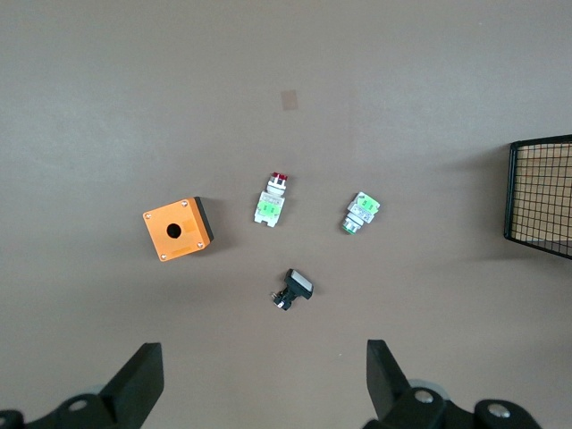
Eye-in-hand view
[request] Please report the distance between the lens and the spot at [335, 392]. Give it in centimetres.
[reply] That's 60.7 cm.
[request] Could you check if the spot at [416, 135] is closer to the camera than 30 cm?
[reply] No.
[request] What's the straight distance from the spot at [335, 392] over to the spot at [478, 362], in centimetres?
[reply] Roughly 25.4 cm.
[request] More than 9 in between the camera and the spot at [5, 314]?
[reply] Yes.
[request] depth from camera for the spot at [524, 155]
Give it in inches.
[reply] Looks like 20.8 in.
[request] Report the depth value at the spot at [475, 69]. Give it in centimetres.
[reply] Maybe 52.6 cm.
